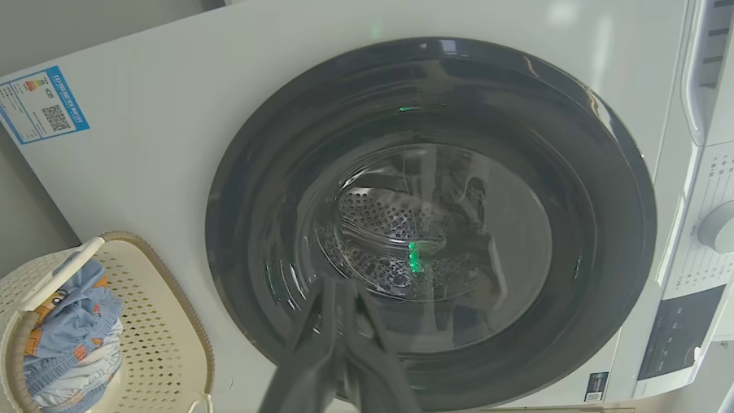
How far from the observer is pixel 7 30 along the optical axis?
0.471 meters

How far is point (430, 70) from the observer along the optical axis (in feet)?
1.178

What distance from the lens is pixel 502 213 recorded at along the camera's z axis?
0.473 metres

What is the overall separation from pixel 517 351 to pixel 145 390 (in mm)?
515

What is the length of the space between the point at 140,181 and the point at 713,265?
666 millimetres

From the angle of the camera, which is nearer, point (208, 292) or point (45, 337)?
point (45, 337)

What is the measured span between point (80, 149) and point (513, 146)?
458mm

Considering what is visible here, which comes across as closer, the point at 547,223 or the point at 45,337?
the point at 45,337

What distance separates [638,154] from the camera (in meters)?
0.384

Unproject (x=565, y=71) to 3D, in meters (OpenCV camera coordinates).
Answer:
(0.172, -0.117, 0.374)

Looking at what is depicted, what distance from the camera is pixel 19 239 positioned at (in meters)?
0.435

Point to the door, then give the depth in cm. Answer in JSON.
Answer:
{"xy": [266, 178], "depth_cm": 41.3}

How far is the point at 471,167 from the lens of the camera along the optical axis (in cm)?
45.1

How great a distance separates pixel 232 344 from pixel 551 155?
0.477m

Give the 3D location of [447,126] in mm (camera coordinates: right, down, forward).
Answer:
(78, -77, 409)

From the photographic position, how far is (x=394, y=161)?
0.464 meters

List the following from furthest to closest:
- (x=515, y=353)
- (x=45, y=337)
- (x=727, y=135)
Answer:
(x=515, y=353), (x=727, y=135), (x=45, y=337)

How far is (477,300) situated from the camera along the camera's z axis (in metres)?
0.524
